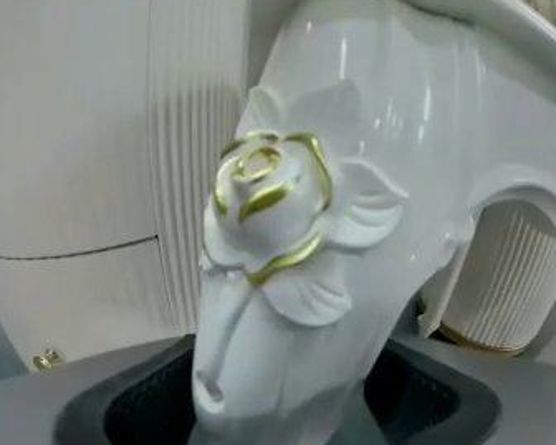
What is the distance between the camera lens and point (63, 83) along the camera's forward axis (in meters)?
0.125

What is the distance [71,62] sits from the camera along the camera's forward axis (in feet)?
0.401

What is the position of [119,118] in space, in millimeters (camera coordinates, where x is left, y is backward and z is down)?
(116, -157, -76)

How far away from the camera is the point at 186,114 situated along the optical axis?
7.64 inches

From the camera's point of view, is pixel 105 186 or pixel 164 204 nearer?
pixel 105 186

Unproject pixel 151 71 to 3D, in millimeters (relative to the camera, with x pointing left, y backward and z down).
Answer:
(96, -160, -114)

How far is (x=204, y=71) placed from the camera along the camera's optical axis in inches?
7.69

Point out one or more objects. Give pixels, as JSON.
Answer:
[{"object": "rose-carved leg", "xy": [280, 291]}]

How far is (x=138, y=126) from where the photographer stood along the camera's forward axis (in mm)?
168

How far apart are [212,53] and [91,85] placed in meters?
0.109

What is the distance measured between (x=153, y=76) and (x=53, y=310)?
214 mm

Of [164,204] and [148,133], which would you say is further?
[164,204]

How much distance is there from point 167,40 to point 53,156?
0.399 feet

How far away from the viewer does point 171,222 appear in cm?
21.2

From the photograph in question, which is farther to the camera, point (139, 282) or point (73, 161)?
point (139, 282)

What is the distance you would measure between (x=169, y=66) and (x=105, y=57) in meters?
0.050

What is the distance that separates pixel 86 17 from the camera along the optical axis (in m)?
0.115

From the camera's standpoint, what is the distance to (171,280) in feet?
0.744
